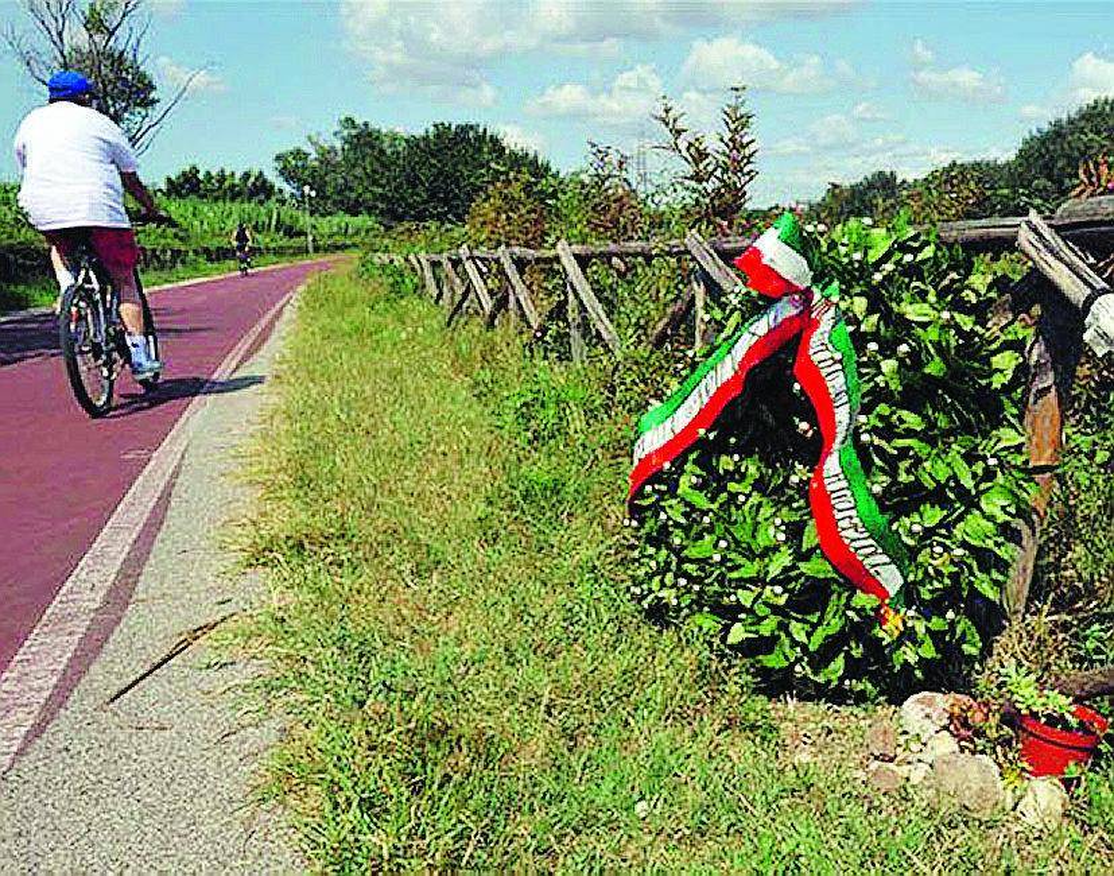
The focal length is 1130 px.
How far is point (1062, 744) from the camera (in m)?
3.158
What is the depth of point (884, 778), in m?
3.170
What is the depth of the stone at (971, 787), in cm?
309.2
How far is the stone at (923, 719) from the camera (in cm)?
337.1
